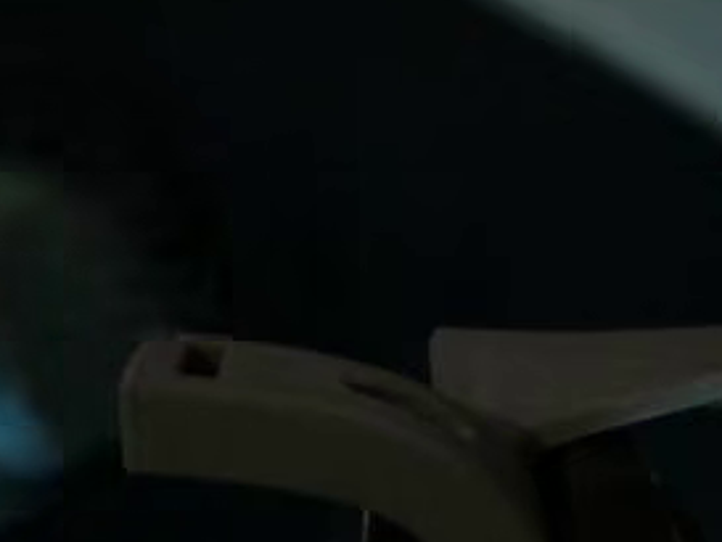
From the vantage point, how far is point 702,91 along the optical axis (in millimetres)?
624

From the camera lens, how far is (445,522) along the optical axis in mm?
72

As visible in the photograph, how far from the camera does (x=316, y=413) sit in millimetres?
71

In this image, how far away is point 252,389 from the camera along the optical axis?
72 millimetres

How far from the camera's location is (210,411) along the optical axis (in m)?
0.071

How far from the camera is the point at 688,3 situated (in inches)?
24.55
